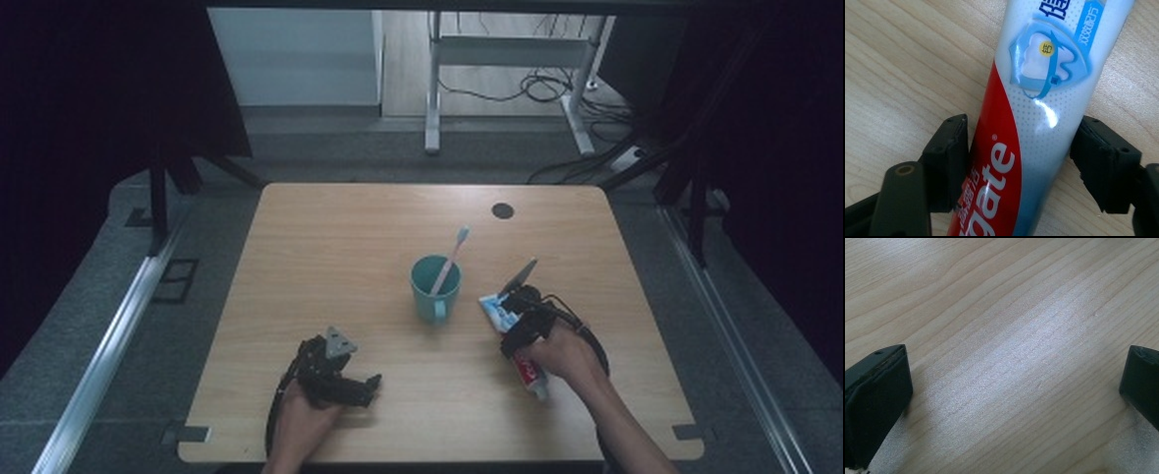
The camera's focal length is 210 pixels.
- the tube located at (1029, 122) camera distance: 72 millimeters
- the spot at pixel (1150, 20) depth from viewpoint: 98 millimeters
- estimated depth of the spot at pixel (1125, 152): 66 millimeters
